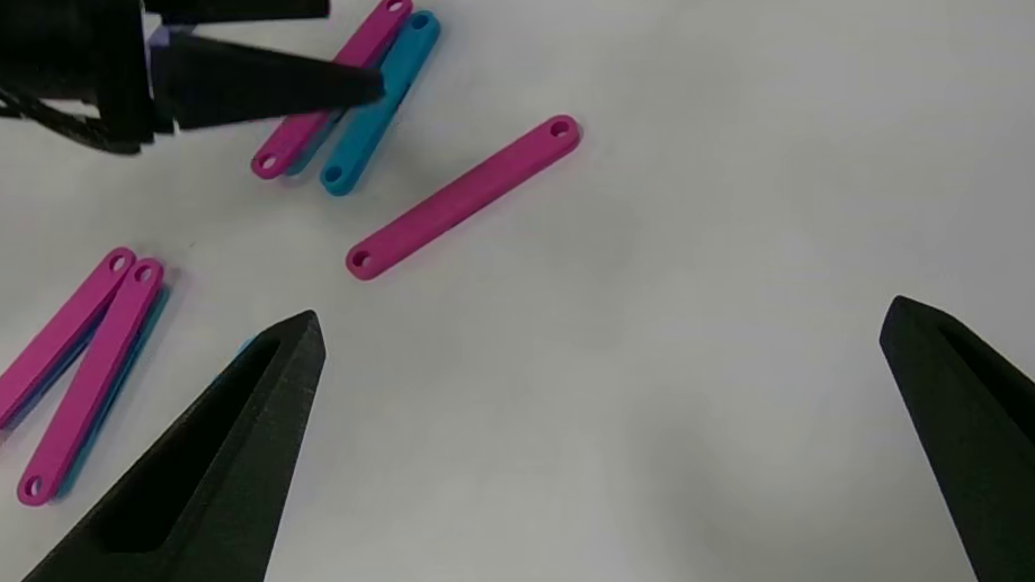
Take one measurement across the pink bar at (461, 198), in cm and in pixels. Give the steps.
Real size ≈ 12.8 cm
Endpoints: (350, 270), (577, 124)
Size in pixels = sqrt((577 - 350)^2 + (270 - 124)^2) = 270 px
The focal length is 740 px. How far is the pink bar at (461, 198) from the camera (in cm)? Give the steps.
Distance = focal length * real size / size in pixels = 740 * 12.8 / 270 = 35.1 cm
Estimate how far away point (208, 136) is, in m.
0.414
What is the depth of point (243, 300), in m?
0.363
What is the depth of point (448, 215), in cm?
34.3
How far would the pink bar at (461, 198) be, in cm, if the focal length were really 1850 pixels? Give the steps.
Distance = focal length * real size / size in pixels = 1850 * 12.8 / 270 = 87.7 cm
